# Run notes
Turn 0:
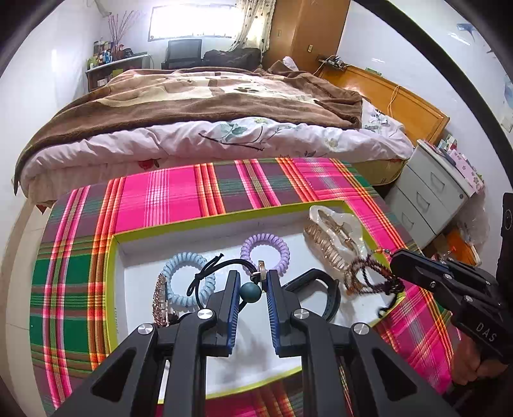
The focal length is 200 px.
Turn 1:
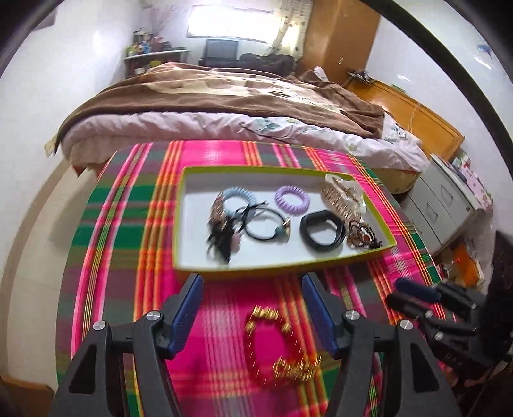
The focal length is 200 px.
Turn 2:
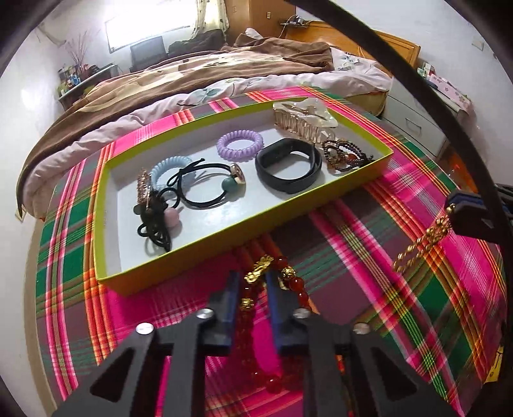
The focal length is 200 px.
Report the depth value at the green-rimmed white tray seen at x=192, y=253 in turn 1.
20.2 cm
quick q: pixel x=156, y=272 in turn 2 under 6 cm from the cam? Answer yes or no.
No
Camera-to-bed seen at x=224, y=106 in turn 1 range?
62.3 cm
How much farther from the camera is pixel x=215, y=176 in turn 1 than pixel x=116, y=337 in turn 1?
20.5 cm
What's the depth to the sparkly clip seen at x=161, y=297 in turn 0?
13.8 cm
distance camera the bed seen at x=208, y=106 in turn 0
61.3 cm
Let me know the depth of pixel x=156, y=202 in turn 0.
23.3 cm
